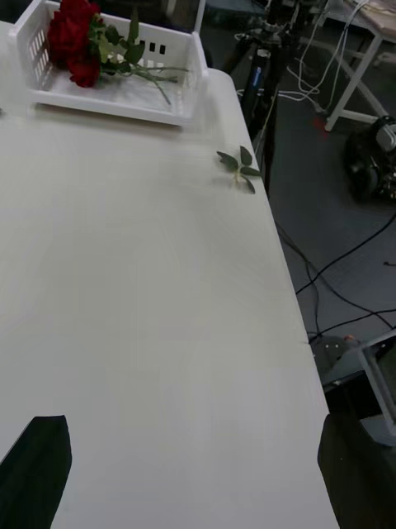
Query: Estimate the red flower at (87, 72)'s real width, not how big it looks in the image.
Result: around 6.2 centimeters
Query: I'd like the distance from the camera to the leaf sprig at (231, 164).
Result: around 66.4 centimeters
Query: What's the z-distance of the red flower at (87, 72) from the camera?
Result: around 69.3 centimeters
Query: how far between the leaf sprig at (231, 164) and the red flower at (87, 72)
Result: around 37.4 centimeters
